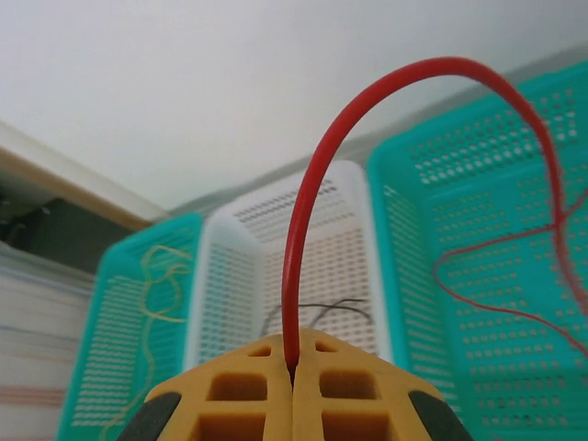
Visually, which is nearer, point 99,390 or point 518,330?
point 518,330

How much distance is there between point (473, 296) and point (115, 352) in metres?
0.59

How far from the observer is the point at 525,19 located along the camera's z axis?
37.1cm

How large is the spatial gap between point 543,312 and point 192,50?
46.7 cm

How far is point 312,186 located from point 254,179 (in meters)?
0.57

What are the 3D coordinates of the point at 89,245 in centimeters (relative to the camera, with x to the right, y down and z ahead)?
(-126.3, 17.1, 224.5)

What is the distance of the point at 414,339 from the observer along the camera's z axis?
13.62 inches

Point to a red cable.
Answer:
[308, 197]

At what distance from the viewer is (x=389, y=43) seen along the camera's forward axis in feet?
1.30

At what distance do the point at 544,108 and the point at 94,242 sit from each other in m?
2.39

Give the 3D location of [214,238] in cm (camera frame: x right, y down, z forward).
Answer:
(-11.7, 3.1, 55.0)

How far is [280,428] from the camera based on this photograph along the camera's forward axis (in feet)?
0.18

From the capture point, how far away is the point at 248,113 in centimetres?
49.4

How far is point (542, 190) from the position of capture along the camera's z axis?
0.41m

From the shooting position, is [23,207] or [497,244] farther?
[23,207]

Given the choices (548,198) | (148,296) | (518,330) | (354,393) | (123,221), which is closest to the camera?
(354,393)

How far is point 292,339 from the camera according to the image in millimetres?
74

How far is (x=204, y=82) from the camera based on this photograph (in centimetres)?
44.9
